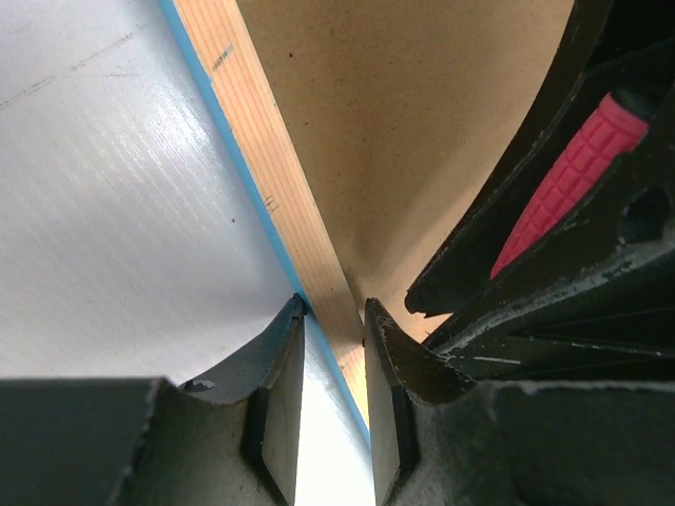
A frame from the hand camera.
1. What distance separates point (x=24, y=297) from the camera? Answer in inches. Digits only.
4.8
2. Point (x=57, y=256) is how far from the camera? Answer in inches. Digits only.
4.7
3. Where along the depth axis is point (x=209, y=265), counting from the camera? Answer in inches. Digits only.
5.4
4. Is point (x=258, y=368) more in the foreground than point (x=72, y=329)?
Yes.
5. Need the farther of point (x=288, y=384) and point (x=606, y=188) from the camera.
point (x=288, y=384)
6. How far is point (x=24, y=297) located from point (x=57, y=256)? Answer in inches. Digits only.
0.6
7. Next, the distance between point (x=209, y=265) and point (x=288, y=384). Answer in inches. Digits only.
2.3
